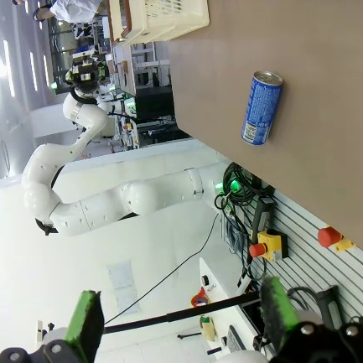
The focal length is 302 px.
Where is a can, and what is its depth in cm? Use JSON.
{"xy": [261, 108], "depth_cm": 49.2}
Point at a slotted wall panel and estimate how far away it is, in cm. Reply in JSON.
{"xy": [311, 252], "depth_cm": 72.5}
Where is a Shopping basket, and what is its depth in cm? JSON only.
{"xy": [161, 17], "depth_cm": 60.8}
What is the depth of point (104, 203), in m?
0.923
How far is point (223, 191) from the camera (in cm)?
100.5
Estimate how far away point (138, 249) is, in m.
2.173
